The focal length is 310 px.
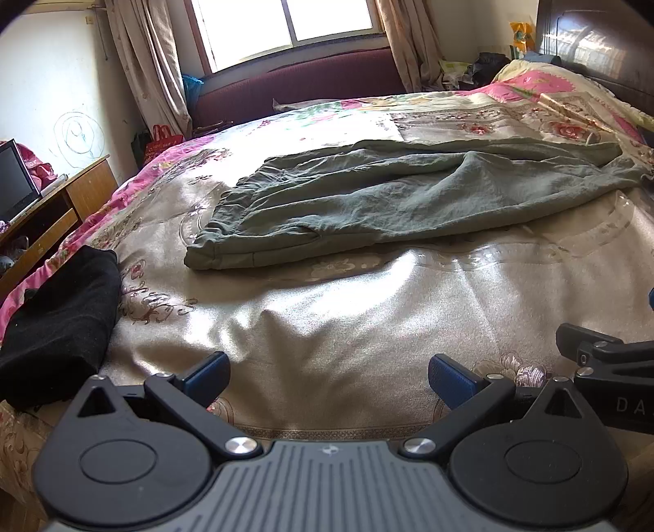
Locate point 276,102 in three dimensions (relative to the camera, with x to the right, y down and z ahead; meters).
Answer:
(-0.392, -1.344, 1.927)

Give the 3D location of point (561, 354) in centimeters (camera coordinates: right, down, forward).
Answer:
(14.1, 4.2, 14.1)

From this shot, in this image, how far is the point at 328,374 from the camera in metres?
0.18

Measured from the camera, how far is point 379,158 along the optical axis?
18.55 inches

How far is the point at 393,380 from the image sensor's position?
0.16 m

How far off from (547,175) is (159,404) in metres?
0.49

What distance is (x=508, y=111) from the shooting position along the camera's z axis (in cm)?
64.3

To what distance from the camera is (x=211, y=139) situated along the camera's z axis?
3.770 feet

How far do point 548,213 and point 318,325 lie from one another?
0.29 m

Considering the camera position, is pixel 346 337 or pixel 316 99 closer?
pixel 346 337

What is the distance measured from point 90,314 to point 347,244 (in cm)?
28.8

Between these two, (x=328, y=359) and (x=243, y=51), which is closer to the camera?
(x=328, y=359)

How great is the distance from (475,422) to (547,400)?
0.03 meters

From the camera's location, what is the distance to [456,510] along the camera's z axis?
1.54 inches

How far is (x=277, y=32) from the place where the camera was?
179.5 cm

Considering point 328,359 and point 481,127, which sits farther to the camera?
point 481,127

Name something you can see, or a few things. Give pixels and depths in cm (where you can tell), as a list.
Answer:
- bed [368, 319]: 19.0 cm
- wooden desk [45, 221]
- folded black garment [57, 323]

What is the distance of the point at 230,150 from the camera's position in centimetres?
73.2
